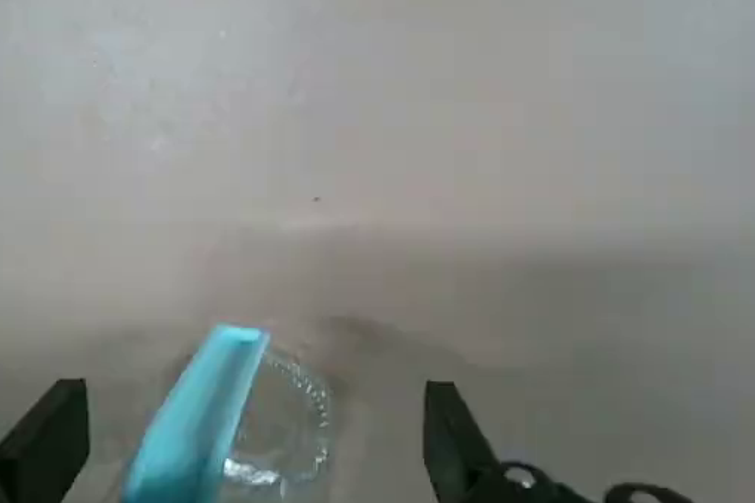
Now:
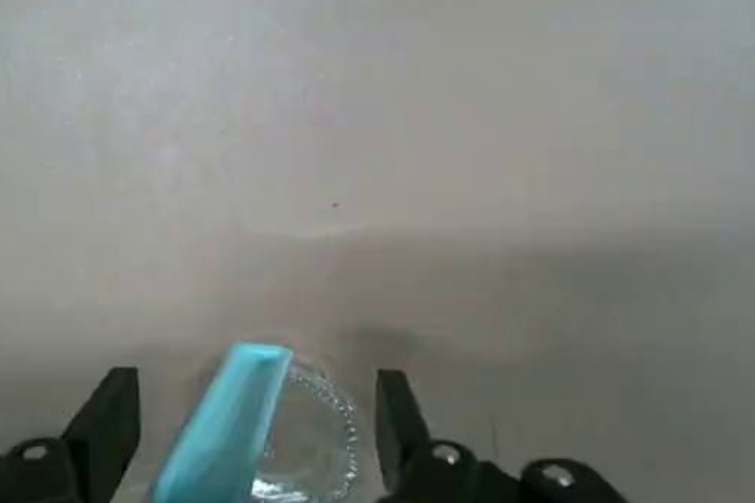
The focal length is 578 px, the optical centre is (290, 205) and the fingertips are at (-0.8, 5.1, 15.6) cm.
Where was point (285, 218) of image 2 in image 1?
[270, 211]
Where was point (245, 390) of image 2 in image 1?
[222, 372]
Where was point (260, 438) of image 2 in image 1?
[233, 421]
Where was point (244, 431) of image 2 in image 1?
[218, 414]
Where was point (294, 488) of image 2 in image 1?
[264, 469]
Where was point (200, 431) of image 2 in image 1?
[175, 413]
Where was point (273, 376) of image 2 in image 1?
[250, 359]
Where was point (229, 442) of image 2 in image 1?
[202, 427]
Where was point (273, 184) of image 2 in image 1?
[259, 178]
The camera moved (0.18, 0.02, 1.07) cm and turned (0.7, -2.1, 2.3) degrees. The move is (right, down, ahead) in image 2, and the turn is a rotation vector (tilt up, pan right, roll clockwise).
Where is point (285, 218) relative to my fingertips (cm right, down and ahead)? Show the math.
In image 1: (270, 211)
Lens distortion: small
Without the rotation = (270, 211) rotated by (-0.7, 2.1, -2.3) degrees = (292, 218)
Parallax in x = 292 - 285 = 7 px, too small to triangulate
Estimated depth ≈ 25.4 cm
Right of the camera = (x - centre x) · depth / focal length = (285 - 290) · 25.4 / 578 = -0.2 cm
Down from the camera = (y - centre y) · depth / focal length = (218 - 205) · 25.4 / 578 = 0.6 cm
From the fingertips = (right, down, depth) - fingertips = (-0.2, 0.6, 25.4) - (-0.8, 5.1, 15.6) = (0.6, -4.5, 9.8) cm
Is that point where the fingertips would close? no
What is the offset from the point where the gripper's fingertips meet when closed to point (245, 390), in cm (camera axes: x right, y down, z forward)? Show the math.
In image 1: (222, 372)
Lens distortion: small
Without the rotation = (222, 372) rotated by (-0.7, 2.1, -2.3) degrees = (250, 381)
Parallax in y = 381 - 390 = -9 px, too small to triangulate
Estimated depth ≈ 18.1 cm
Right of the camera = (x - centre x) · depth / focal length = (245 - 290) · 18.1 / 578 = -1.4 cm
Down from the camera = (y - centre y) · depth / focal length = (390 - 205) · 18.1 / 578 = 5.8 cm
From the fingertips = (right, down, depth) - fingertips = (-1.4, 5.8, 18.1) - (-0.8, 5.1, 15.6) = (-0.6, 0.7, 2.5) cm
Is that point where the fingertips would close? no
